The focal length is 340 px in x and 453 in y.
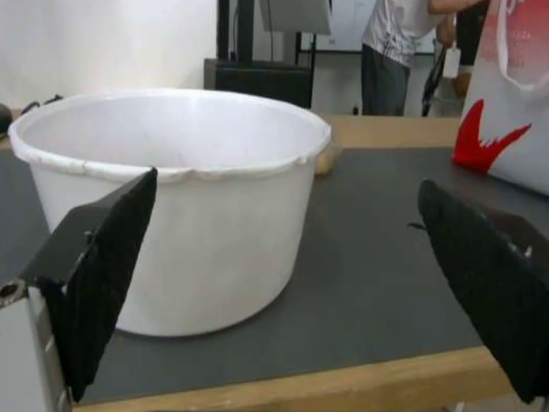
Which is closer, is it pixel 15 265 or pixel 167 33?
pixel 15 265

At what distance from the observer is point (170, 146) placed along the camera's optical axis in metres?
0.354

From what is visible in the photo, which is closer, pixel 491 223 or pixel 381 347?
pixel 491 223

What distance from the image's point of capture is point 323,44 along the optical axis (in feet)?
9.565

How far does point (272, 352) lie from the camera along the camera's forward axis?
21.7 centimetres

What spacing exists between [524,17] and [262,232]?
1.396 feet

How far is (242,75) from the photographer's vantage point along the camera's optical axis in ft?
2.089

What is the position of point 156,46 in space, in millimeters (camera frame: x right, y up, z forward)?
(-264, 269, 747)

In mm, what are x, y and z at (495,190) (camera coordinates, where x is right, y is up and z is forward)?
(307, 17, 483)

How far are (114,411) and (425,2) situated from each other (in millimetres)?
1992

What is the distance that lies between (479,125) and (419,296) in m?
0.348

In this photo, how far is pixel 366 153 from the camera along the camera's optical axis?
23.12 inches

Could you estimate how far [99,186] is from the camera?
0.168m

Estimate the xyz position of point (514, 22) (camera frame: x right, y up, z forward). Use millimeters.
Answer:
(302, 173, 434)

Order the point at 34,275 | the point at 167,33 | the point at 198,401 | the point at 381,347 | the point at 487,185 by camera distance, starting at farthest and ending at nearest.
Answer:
the point at 167,33 → the point at 487,185 → the point at 381,347 → the point at 198,401 → the point at 34,275

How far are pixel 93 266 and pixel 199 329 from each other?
0.464ft

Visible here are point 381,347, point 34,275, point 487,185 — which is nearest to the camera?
point 34,275

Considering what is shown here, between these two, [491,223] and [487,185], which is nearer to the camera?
[491,223]

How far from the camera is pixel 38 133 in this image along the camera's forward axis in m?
0.236

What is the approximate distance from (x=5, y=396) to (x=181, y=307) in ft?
0.490

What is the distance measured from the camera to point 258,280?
222mm

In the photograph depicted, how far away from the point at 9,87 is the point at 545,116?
961mm

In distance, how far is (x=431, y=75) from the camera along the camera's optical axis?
248.5cm
